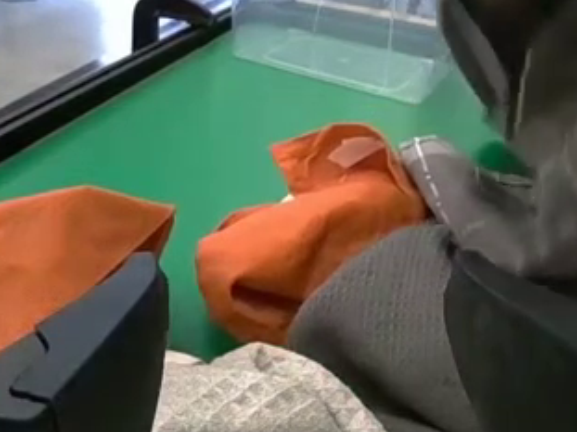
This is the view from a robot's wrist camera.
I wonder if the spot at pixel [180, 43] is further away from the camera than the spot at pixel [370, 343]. Yes.
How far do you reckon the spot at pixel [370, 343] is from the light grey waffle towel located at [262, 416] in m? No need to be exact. Approximately 0.05 m.
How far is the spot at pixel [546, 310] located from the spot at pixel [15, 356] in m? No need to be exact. Approximately 0.07 m.
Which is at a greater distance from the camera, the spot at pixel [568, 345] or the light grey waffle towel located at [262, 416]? The light grey waffle towel located at [262, 416].
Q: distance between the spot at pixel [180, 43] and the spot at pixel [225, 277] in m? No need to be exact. Approximately 0.46 m.
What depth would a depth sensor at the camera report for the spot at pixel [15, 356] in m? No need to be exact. Approximately 0.07 m.
